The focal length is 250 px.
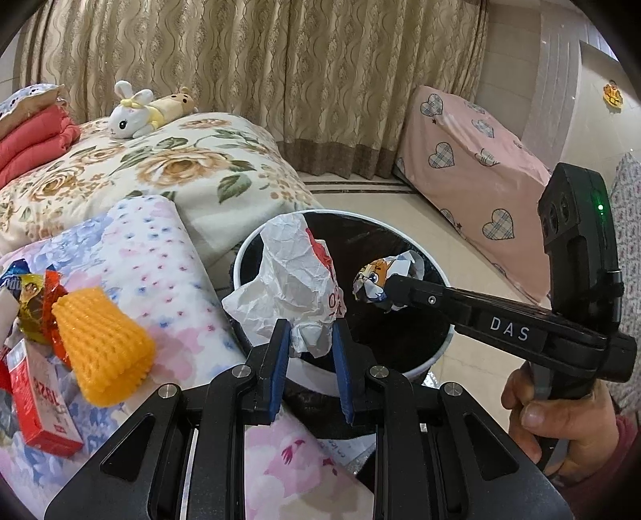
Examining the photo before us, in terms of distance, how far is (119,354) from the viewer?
0.363 feet

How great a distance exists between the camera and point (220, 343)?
177mm

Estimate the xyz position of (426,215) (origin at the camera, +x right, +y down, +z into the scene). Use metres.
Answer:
(0.772, -0.311, 1.463)

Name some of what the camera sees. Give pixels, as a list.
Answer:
- yellow foam fruit net (104, 343)
- black liner (415, 340)
- red box (40, 404)

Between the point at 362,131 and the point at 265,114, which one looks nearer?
the point at 265,114

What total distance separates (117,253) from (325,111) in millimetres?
1517

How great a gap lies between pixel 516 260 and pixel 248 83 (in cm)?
181.3

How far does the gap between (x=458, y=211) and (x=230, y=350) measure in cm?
155.2

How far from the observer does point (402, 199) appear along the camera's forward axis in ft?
5.195

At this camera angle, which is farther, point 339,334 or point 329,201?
point 329,201

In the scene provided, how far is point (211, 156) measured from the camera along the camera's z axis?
0.411m

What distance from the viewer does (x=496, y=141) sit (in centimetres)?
107.3

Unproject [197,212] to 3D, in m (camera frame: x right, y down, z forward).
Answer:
(-0.183, -0.084, 0.375)

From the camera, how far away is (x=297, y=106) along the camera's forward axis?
4.253 ft

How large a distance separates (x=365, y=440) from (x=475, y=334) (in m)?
0.311

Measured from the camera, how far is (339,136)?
1.514m

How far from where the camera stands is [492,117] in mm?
1240

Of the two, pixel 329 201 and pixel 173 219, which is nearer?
pixel 173 219
